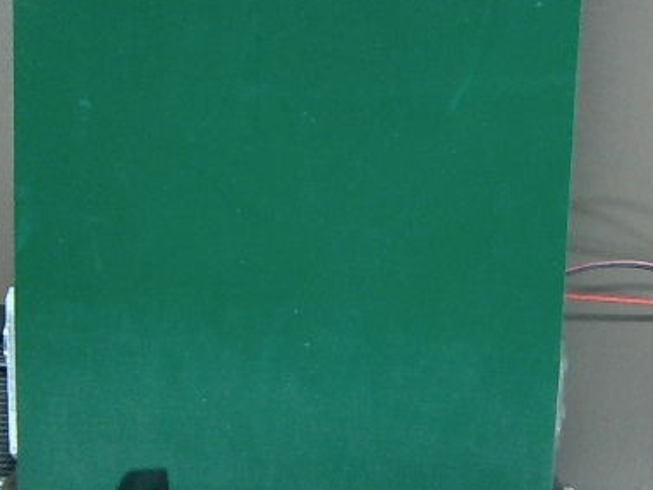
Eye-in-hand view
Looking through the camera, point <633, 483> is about 304 mm away.
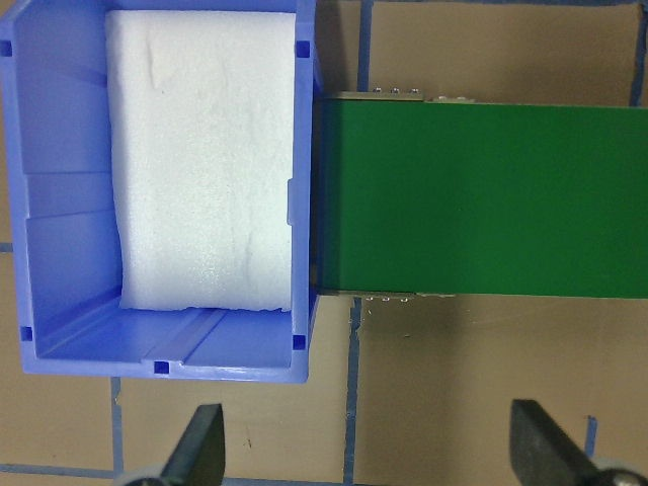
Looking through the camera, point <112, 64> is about 396 mm away.
